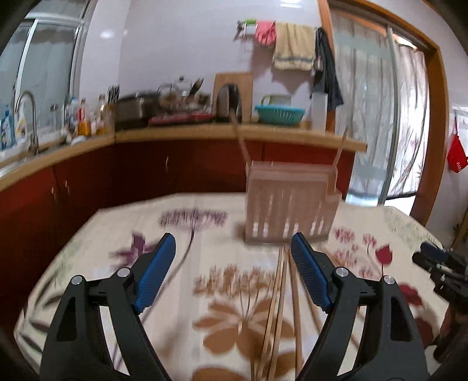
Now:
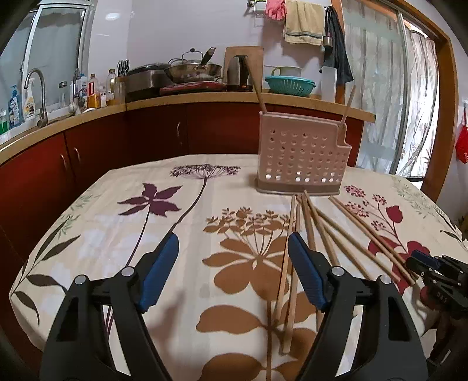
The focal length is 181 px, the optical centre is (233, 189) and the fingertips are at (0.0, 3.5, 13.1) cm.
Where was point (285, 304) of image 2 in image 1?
[266, 363]
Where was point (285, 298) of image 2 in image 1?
[267, 358]
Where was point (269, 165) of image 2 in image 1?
[257, 219]
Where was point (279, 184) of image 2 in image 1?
[266, 239]
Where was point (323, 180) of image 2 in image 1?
[312, 233]
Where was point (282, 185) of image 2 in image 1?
[269, 240]
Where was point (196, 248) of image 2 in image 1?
[186, 309]
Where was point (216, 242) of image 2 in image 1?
[204, 303]
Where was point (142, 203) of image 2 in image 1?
[132, 255]
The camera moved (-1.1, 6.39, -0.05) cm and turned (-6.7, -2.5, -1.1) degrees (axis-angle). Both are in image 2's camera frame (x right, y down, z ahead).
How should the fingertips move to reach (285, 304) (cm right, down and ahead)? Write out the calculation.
In image 1: (266, 363)
Lens distortion: too large to triangulate
Estimated depth ≈ 15.1 cm
Right of the camera ≈ 5.2 cm
Down from the camera ≈ 11.6 cm
Offset = (right, down, depth) - fingertips = (5.2, 11.6, 15.1) - (0.0, 3.5, 13.1) = (5.2, 8.1, 2.0) cm
If I closed now, would that point be between the fingertips? no
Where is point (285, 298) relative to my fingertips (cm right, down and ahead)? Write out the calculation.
In image 1: (267, 358)
Lens distortion: too large to triangulate
Estimated depth ≈ 15.7 cm
Right of the camera ≈ 5.4 cm
Down from the camera ≈ 11.3 cm
Offset = (right, down, depth) - fingertips = (5.4, 11.3, 15.7) - (0.0, 3.5, 13.1) = (5.4, 7.8, 2.6) cm
If I closed now, would that point be between the fingertips? no
